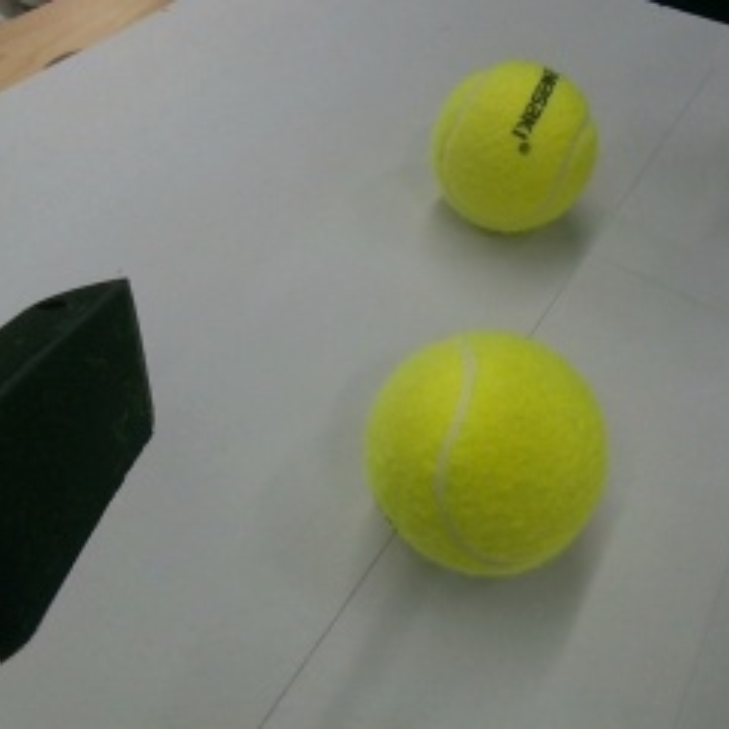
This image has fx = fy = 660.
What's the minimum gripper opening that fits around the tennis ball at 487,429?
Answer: 6.2 cm
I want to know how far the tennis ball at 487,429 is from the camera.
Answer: 15.5 cm
